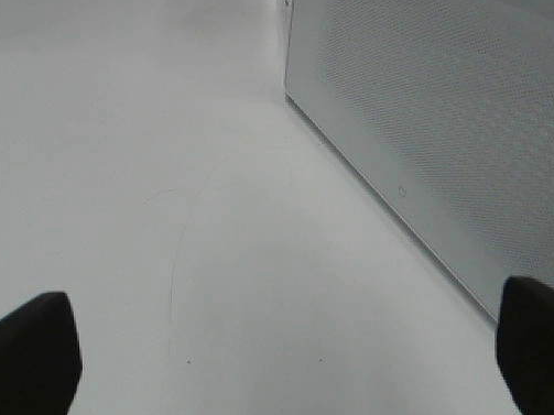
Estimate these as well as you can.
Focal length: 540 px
Say the depth of the point at (x=220, y=139). Measure in m. 0.511 m
The point at (x=344, y=67) is how far from the camera? Measure in m. 0.439 m
So which is further, the point at (x=206, y=324) or the point at (x=183, y=188)? the point at (x=183, y=188)
Compare the depth of the point at (x=58, y=363) and the point at (x=249, y=297). Which is farther? the point at (x=249, y=297)
